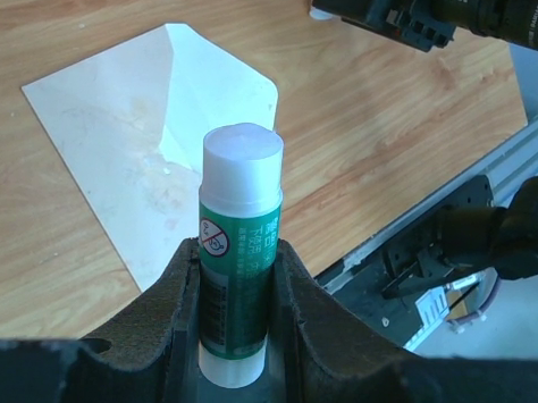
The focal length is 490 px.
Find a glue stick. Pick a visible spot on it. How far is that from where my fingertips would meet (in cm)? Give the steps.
Where the fingertips would meet: pixel (238, 247), depth ≈ 14.9 cm
Glue stick: pixel (242, 195), depth ≈ 10.4 cm
Ahead = object depth - fingertip depth = 10.4 - 14.9 = -4.5 cm
Right of the fingertips ≈ 0.1 cm
Down from the fingertips ≈ -1.6 cm
Distance = √(ahead² + right² + down²) = √((-4.5)² + 0.1² + (-1.6)²) = 4.8 cm
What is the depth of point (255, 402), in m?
0.389
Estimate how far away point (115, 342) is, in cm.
7.4
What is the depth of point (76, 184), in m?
0.322
